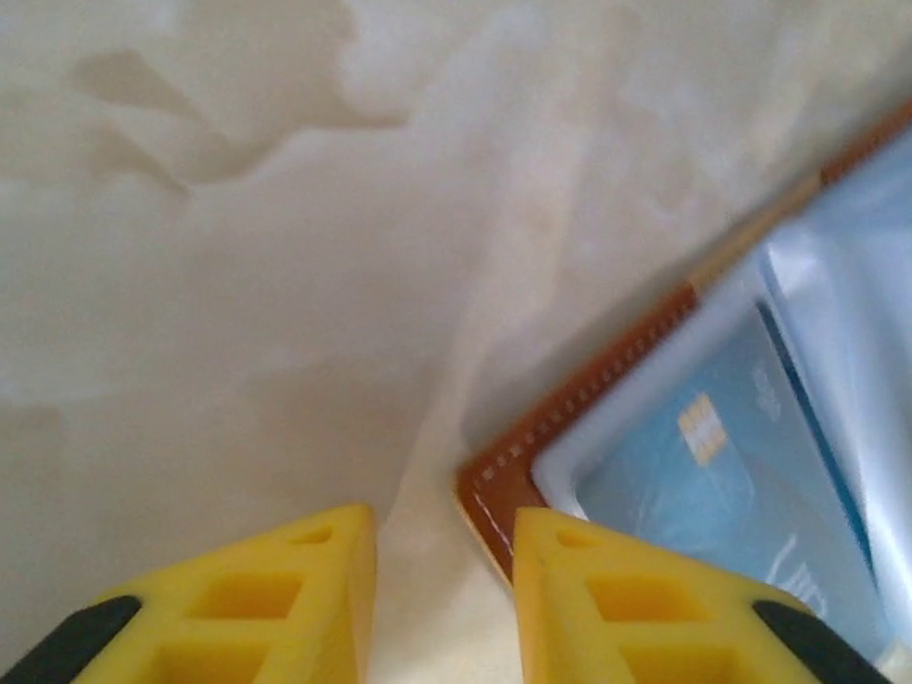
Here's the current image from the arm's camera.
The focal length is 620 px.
To center the gripper on the blue credit card at 722,478, go left or right? Tell me briefly.
Right.
How far forward of the tool tip is the blue credit card at 722,478, along the tool axis, in centimeters? Tell me briefly.
Around 2.0cm to go.
